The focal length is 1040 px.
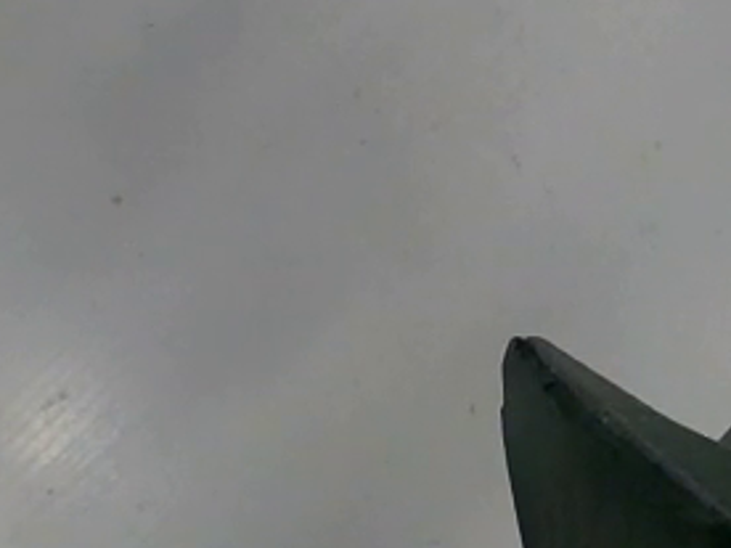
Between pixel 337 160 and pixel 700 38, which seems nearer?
pixel 337 160

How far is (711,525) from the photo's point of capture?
0.278 ft

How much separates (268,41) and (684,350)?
250mm

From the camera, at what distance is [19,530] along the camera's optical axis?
0.378 meters

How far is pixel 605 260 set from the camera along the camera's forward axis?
1.562ft

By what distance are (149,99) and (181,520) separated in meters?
0.164

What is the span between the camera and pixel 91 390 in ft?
1.254

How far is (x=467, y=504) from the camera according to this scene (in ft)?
1.517

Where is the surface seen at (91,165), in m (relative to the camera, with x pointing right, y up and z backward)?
(-0.100, 0.040, -0.371)

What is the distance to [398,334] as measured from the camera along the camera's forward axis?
1.430 feet

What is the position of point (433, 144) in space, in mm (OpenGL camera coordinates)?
(27, 54, -430)

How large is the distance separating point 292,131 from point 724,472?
32.0 centimetres

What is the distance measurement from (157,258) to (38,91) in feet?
0.248

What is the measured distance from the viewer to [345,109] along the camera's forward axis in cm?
41.2

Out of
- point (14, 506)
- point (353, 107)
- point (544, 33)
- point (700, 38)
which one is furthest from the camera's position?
point (700, 38)

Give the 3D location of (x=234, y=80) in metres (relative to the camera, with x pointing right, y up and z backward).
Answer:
(-0.050, 0.074, -0.390)

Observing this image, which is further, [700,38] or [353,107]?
[700,38]

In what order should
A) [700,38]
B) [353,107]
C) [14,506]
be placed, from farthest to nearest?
[700,38] > [353,107] > [14,506]

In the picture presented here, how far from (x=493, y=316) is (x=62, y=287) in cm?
18.5

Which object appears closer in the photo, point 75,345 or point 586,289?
point 75,345

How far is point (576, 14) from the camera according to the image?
1.482 feet

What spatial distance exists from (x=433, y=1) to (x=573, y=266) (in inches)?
5.27

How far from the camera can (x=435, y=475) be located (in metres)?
0.453
